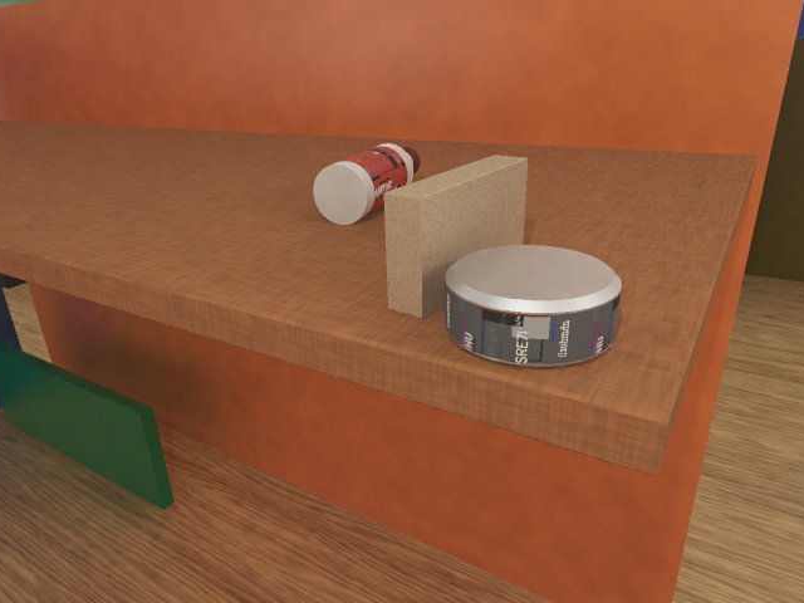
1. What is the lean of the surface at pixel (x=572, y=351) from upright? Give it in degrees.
about 0 degrees
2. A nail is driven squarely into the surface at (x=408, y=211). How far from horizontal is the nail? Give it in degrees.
about 0 degrees
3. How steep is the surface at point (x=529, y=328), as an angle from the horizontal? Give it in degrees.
about 90 degrees
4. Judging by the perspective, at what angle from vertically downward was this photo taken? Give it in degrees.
about 66 degrees
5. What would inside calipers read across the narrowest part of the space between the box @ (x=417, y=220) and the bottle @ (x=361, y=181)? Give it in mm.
about 117 mm
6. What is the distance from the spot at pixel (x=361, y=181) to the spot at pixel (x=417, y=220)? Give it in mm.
about 186 mm
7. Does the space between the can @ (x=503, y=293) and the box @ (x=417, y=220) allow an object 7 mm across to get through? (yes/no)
yes
